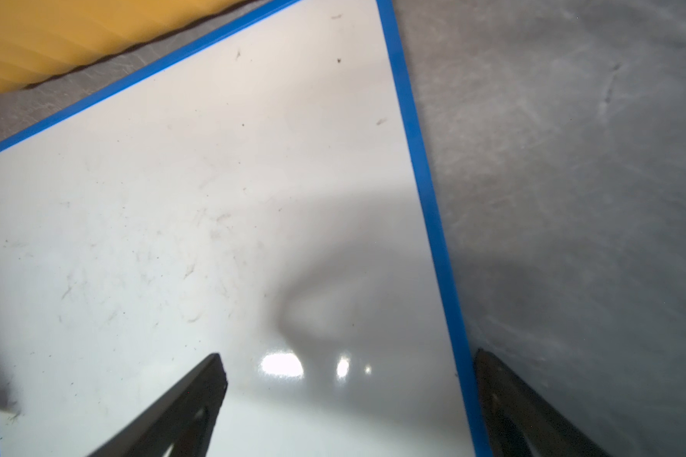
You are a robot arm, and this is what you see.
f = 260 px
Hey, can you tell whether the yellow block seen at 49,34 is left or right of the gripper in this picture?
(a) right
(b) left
(b) left

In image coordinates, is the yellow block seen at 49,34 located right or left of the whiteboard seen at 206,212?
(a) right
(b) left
(b) left

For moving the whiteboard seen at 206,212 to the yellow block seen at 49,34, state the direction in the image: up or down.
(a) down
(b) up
(b) up

